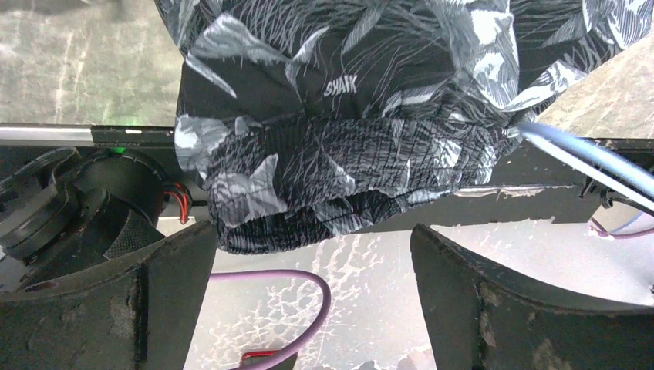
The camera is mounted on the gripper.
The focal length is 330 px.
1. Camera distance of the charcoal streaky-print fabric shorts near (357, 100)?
160 millimetres
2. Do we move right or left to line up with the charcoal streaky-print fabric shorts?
right
